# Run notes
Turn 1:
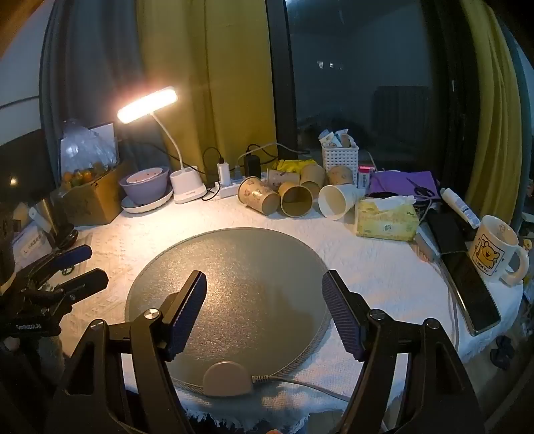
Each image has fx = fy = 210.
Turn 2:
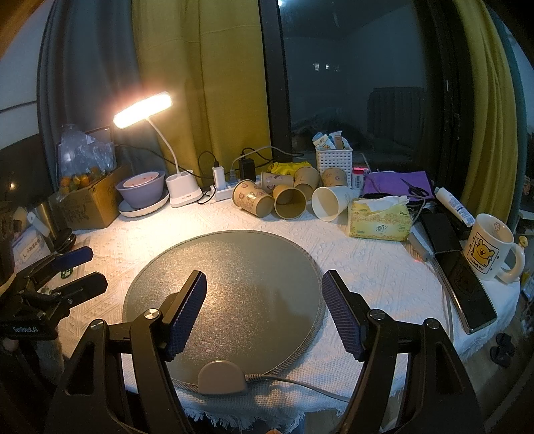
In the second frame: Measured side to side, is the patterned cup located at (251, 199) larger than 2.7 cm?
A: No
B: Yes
B

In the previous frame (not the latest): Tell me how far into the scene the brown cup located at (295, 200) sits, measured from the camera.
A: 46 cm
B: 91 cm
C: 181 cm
A

